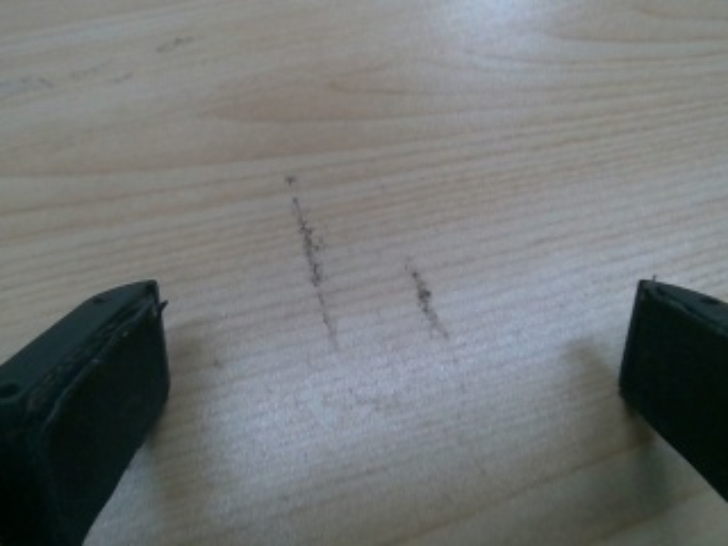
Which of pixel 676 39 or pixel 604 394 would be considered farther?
pixel 676 39

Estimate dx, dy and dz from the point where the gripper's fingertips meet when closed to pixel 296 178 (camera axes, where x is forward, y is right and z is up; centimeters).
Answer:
(0.6, -2.0, 3.0)

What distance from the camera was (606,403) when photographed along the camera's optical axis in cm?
9.9

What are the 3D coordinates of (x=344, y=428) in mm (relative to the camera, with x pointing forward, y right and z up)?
(95, -4, -30)

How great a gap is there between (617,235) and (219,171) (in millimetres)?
95

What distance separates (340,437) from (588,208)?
78 millimetres

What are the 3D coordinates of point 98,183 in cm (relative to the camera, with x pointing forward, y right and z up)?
(11.7, -6.5, 2.2)

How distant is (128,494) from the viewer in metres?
0.089

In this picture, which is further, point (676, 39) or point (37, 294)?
point (676, 39)

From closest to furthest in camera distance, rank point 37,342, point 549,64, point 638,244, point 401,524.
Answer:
point 37,342 → point 401,524 → point 638,244 → point 549,64

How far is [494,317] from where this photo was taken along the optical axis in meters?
0.106

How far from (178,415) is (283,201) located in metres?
0.053

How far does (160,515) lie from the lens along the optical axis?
0.288 ft

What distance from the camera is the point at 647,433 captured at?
0.097 meters

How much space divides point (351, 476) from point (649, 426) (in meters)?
0.058

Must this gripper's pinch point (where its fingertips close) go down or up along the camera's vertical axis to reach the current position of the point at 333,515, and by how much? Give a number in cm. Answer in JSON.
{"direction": "down", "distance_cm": 3.6}

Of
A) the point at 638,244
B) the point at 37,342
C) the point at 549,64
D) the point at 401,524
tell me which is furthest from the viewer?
the point at 549,64

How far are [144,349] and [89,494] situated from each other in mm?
22

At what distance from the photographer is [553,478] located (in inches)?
3.66

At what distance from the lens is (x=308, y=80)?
13.3 cm

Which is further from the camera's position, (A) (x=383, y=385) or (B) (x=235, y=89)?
(B) (x=235, y=89)

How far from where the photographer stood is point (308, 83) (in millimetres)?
133

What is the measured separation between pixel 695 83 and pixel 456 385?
108 millimetres

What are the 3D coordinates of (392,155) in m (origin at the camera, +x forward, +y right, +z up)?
(0.123, 0.007, 0.029)

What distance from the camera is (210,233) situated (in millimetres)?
112

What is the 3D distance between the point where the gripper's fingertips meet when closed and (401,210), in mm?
23

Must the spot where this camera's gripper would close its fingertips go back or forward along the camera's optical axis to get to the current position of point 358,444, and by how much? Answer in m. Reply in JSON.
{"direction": "back", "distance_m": 0.020}
